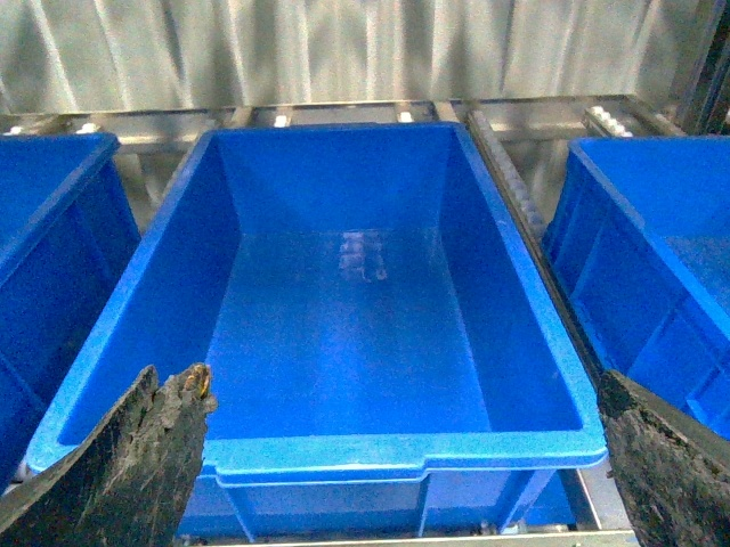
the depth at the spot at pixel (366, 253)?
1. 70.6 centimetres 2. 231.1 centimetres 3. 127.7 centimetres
1.
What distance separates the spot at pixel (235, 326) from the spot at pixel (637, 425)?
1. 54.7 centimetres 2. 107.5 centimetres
1.
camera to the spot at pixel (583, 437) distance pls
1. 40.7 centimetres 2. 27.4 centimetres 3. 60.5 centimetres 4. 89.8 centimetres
2.
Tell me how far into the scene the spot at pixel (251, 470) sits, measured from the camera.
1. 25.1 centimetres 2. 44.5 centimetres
1.
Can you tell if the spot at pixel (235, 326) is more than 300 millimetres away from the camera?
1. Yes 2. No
1.
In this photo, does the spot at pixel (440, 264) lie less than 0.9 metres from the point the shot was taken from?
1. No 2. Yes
2.
